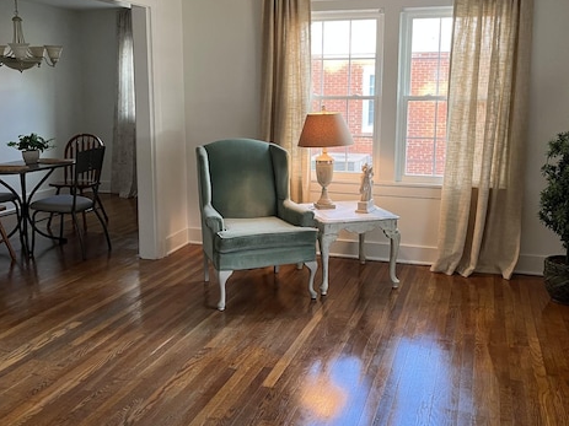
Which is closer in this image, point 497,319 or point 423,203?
point 497,319

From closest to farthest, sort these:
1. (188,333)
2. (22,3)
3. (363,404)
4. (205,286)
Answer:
(363,404) → (188,333) → (205,286) → (22,3)

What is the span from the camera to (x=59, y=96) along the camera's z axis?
7591mm

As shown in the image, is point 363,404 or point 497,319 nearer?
point 363,404

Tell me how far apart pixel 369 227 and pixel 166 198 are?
190 cm

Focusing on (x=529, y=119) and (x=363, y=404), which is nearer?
(x=363, y=404)

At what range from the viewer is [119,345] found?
325 cm

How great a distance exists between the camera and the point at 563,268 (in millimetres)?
3839

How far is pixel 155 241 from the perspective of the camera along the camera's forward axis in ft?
16.2

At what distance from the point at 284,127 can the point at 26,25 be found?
4115 millimetres

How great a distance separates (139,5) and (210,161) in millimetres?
1412

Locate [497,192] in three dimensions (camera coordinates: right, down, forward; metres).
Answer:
(1.65, -0.16, 4.38)

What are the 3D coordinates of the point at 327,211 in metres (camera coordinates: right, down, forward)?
(0.33, -0.01, 4.31)

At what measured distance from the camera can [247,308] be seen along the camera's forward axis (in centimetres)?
381

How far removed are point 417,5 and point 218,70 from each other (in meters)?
1.81

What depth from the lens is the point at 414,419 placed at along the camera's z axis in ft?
8.25

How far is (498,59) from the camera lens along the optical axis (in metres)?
4.22

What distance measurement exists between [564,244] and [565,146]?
27.0 inches

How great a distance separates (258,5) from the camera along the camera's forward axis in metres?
4.84

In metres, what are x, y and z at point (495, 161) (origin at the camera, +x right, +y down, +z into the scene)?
(1.62, -0.40, 4.33)

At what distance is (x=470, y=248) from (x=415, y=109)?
122 cm

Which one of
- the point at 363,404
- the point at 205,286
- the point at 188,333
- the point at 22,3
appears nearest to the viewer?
the point at 363,404

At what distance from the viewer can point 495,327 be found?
11.5 ft
